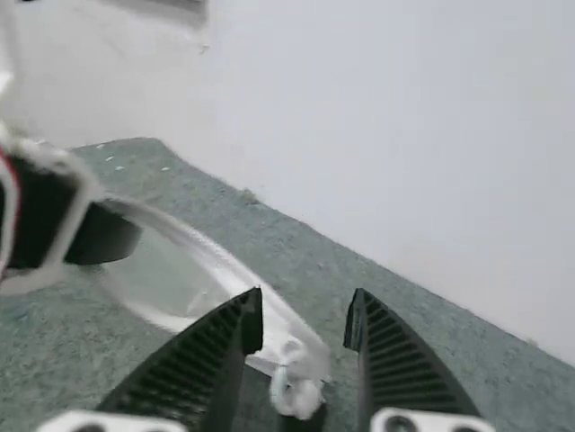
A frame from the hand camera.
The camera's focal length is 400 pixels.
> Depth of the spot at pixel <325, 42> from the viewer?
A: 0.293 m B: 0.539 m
B
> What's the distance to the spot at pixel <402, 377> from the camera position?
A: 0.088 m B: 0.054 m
A
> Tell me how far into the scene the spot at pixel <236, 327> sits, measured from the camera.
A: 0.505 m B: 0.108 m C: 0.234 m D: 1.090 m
B
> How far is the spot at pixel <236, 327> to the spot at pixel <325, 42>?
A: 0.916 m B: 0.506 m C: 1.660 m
B
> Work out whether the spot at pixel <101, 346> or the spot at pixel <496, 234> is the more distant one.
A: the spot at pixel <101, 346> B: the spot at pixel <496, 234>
B
